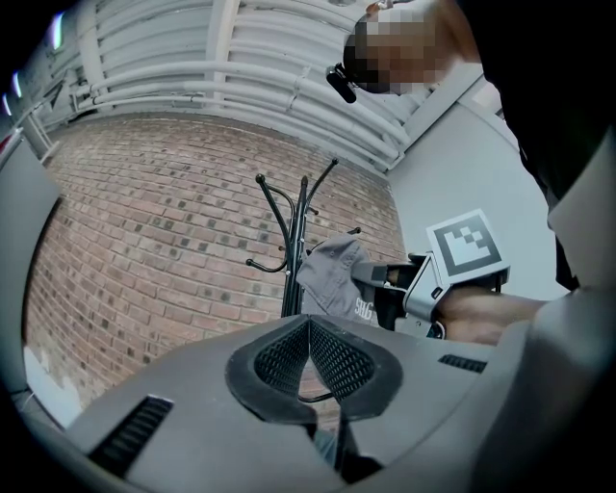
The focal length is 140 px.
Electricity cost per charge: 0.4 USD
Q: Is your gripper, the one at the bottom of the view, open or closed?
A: Open, at least partly
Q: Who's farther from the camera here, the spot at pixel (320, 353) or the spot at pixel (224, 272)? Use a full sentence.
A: Between the spot at pixel (320, 353) and the spot at pixel (224, 272), the one lying at greater depth is the spot at pixel (224, 272).
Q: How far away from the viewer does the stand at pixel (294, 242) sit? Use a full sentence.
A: From where the picture was taken, the stand at pixel (294, 242) is about 40.4 cm away.
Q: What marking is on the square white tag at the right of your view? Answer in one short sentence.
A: It has a dark square border with a blocky black-and-white pattern inside.
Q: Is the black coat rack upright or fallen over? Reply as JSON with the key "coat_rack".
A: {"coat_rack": "upright"}
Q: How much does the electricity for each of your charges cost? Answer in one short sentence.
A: The electricity costs 0.4 USD per charge.
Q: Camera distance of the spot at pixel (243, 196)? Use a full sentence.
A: The range from the camera to the spot at pixel (243, 196) is 69.8 cm.
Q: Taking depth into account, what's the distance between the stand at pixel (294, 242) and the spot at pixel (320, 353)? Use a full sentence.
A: distance from the stand at pixel (294, 242) to the spot at pixel (320, 353) is roughly 33.2 cm
